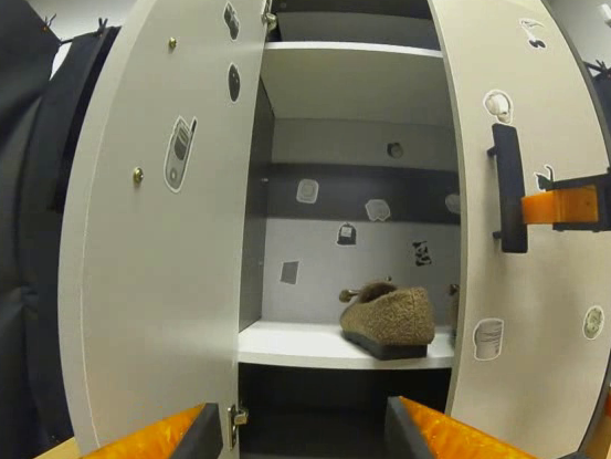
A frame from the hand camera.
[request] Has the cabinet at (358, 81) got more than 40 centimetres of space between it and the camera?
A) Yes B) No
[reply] A
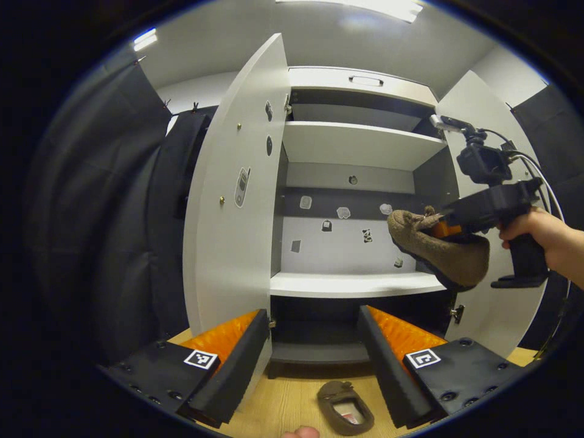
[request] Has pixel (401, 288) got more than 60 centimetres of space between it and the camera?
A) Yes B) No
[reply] B
